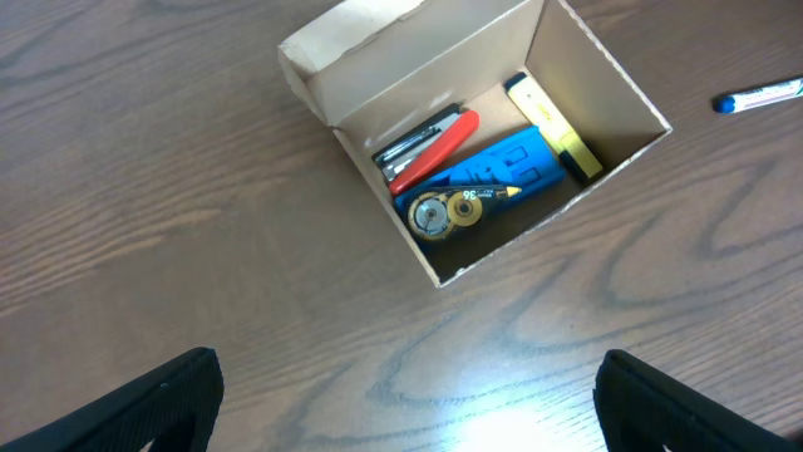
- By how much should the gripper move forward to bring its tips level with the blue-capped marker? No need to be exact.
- It's 293 millimeters.
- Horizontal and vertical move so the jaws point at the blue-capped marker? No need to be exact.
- It needs 288 millimeters right and 15 millimeters up.
